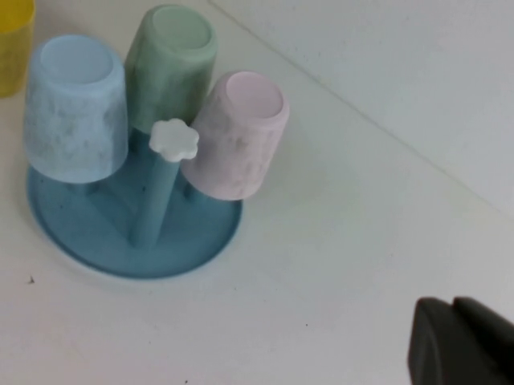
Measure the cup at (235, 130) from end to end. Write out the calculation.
Actual size ≈ 10.5 cm
Opposite edges: (209, 196), (260, 73)
Apparent size = √((260 − 209)² + (196 − 73)²) = 133 px
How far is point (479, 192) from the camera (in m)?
0.612
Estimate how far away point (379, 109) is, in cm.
61.2
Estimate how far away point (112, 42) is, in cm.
52.6
